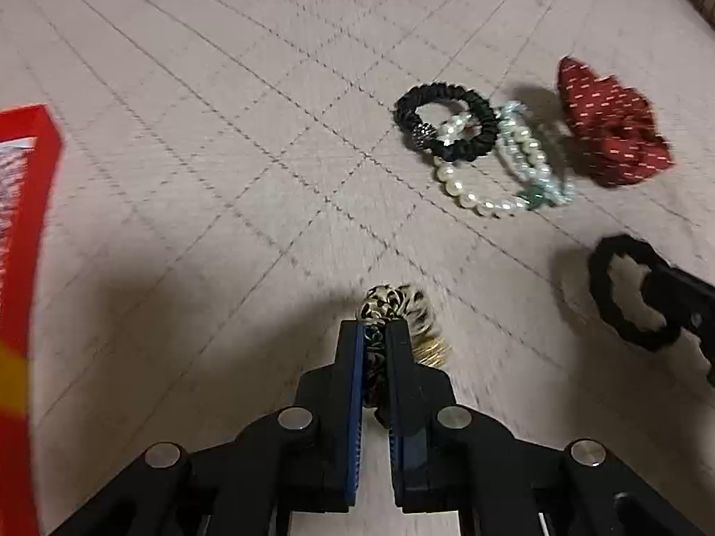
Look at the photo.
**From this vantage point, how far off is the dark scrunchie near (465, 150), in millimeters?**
about 214 millimeters

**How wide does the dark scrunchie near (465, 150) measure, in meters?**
about 0.058 meters

